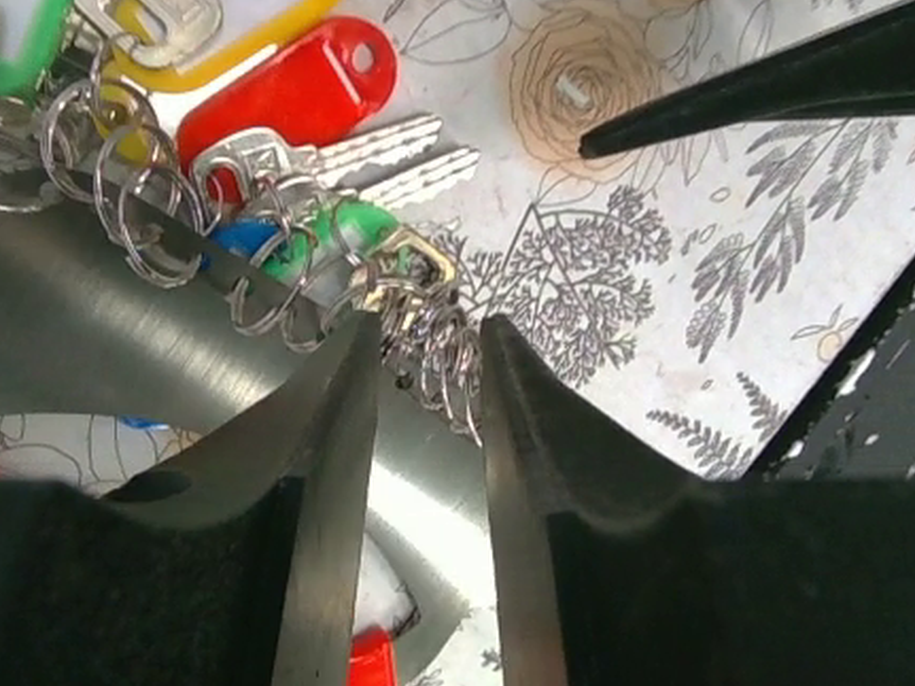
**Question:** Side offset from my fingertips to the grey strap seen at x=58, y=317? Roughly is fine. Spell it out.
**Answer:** left by seven centimetres

